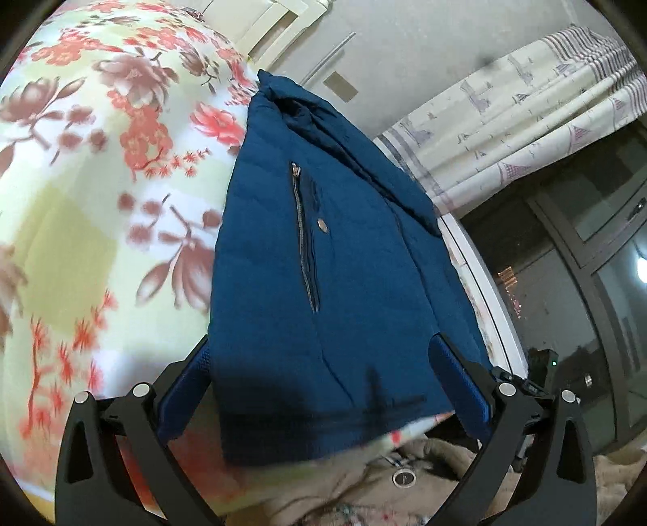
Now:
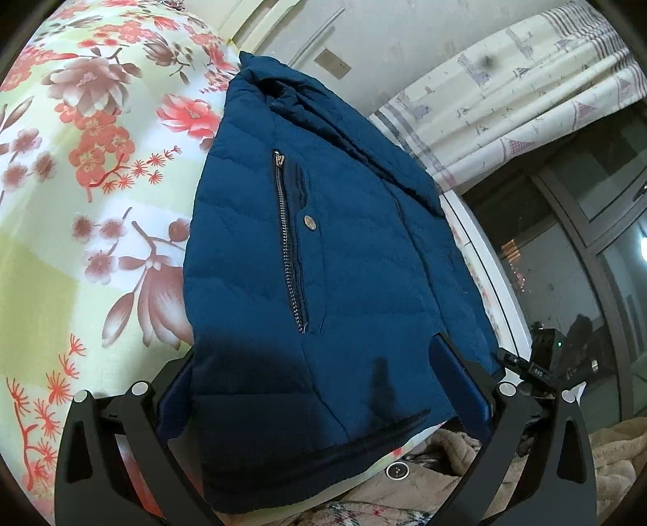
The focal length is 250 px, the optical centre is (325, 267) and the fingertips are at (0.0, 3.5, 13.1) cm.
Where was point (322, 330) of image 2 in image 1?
[332, 313]
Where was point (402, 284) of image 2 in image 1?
[402, 288]
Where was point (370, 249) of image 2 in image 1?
[373, 254]
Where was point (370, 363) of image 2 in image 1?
[372, 349]
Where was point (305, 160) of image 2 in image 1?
[318, 173]
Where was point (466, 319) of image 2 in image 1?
[460, 327]
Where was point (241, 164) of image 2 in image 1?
[264, 169]
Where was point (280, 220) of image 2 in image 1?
[297, 220]
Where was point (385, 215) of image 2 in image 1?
[386, 227]
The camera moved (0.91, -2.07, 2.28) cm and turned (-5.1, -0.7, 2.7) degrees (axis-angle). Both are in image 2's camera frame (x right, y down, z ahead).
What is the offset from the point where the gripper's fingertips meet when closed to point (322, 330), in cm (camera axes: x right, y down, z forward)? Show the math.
Match in image 1: (332, 313)
Lens distortion: small
With the camera's turn undone = (332, 313) rotated by (5.1, 0.7, -2.7) degrees = (337, 290)
Shift in y = 290 - 330 = -40 px
Pixels from centre = 290 - 267 = 23 px
Depth = (focal length * move down - pixels from centre * move ahead) / shift = (250 * (-2.07) - 23 * 2.28) / (-40) = (-517.5 - 52.44) / (-40) = -569.94 / (-40) = 14.2 cm
Right of the camera = (x - centre x) * depth / focal length = (322 - 325) * 14.2 / 250 = -0.2 cm
Down from the camera = (y - centre y) * depth / focal length = (330 - 267) * 14.2 / 250 = 3.6 cm
From the fingertips = (right, down, depth) - fingertips = (-0.2, 3.6, 14.2) - (0.0, 3.5, 13.1) = (-0.2, 0.1, 1.1) cm
Between the fingers? maybe
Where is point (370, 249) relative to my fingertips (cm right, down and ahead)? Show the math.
Match in image 1: (373, 254)
Lens distortion: small
With the camera's turn undone = (373, 254) rotated by (5.1, 0.7, -2.7) degrees = (375, 229)
Shift in y = 229 - 249 = -20 px
Pixels from centre = 229 - 267 = -38 px
Depth = (focal length * move down - pixels from centre * move ahead) / shift = (250 * (-2.07) - (-38) * 2.28) / (-20) = (-517.5 - (-86.64)) / (-20) = -430.86 / (-20) = 21.5 cm
Right of the camera = (x - centre x) * depth / focal length = (370 - 325) * 21.5 / 250 = 3.9 cm
Down from the camera = (y - centre y) * depth / focal length = (249 - 267) * 21.5 / 250 = -1.5 cm
From the fingertips = (right, down, depth) - fingertips = (3.9, -1.5, 21.5) - (0.0, 3.5, 13.1) = (3.9, -5.0, 8.4) cm
Between the fingers? no
